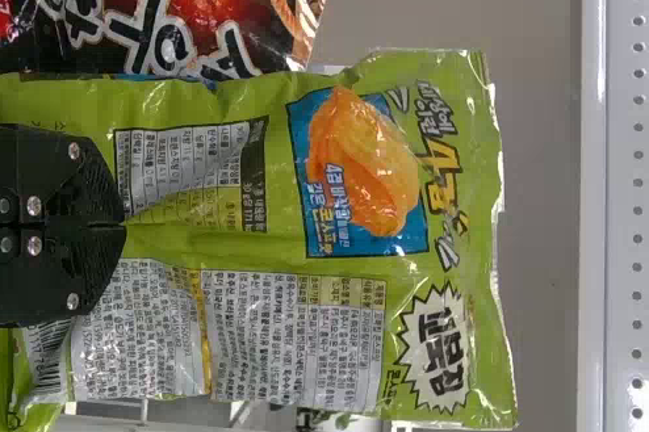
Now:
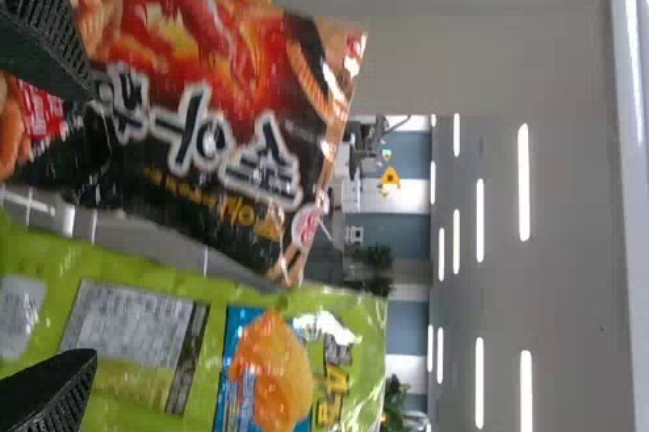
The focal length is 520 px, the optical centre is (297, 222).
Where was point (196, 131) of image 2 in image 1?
[154, 38]
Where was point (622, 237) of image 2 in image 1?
[580, 165]
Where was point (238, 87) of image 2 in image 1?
out of view
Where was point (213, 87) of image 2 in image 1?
out of view
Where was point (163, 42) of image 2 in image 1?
out of view
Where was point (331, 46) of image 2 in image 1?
out of view
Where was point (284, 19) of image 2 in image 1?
out of view
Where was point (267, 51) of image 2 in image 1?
out of view
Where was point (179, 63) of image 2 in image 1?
out of view
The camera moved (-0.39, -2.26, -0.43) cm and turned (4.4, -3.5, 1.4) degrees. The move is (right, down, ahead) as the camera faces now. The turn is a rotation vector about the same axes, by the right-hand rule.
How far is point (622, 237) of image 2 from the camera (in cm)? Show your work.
Match in image 1: (580, 165)
Lens distortion: small
With the camera's turn undone = (580, 165) rotated by (-4.4, 3.5, -1.4) degrees = (620, 196)
Disparity in y = 196 - 237 = -41 px
Pixels from centre = 196 - 222 = -26 px
Depth = (focal length * move down - pixels from centre * move ahead) / disparity = (520 * (-2.26) - (-26) * (-0.43)) / (-41) = (-1175.2 - 11.18) / (-41) = -1186.38 / (-41) = 28.9 cm
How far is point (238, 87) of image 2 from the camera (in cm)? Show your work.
Match in image 1: out of view, so can't triangulate
Depth by eye ≈ 27.0 cm
